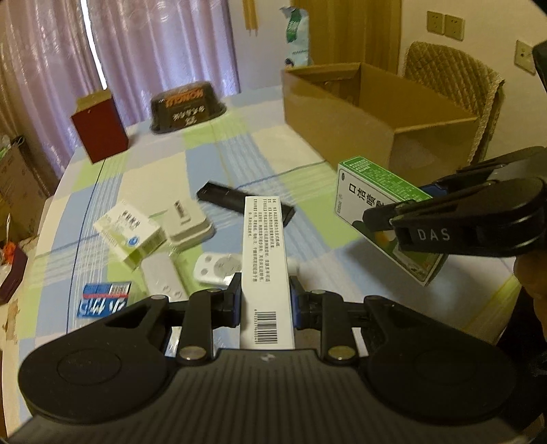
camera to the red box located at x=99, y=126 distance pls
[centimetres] 47.7
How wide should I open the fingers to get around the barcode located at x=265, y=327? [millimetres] 10
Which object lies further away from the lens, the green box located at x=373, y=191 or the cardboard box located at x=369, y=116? cardboard box
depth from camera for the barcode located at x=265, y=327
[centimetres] 11.3
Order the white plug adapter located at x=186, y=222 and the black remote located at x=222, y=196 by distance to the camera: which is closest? white plug adapter
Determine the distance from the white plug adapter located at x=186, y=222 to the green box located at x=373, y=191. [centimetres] 23.2
